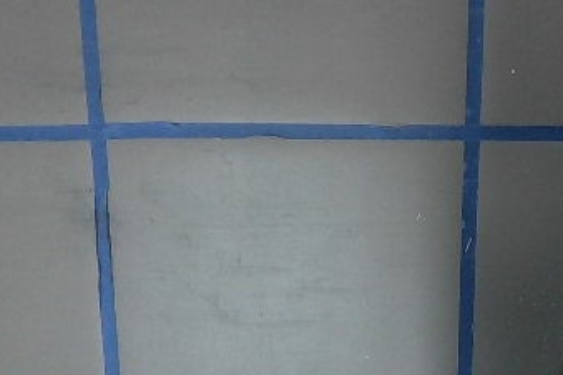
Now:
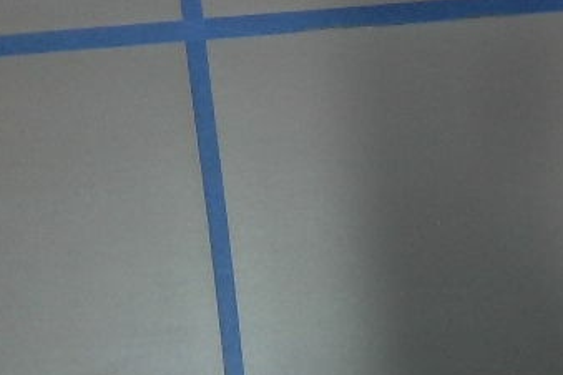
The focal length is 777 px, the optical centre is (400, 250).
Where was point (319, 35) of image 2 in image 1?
out of view
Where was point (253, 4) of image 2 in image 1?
out of view
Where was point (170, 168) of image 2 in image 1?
out of view
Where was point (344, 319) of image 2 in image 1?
out of view
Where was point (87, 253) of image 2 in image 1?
out of view
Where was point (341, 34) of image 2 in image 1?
out of view
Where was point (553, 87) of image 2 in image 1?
out of view
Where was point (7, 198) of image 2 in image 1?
out of view
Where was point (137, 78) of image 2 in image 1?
out of view
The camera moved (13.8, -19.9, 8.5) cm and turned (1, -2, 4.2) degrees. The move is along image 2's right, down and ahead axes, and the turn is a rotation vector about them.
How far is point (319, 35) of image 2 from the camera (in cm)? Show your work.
In image 1: out of view, so can't triangulate
Depth by eye ~ 36.7 cm
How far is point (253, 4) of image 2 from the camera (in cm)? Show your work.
In image 1: out of view, so can't triangulate
Depth by eye ~ 36.5 cm
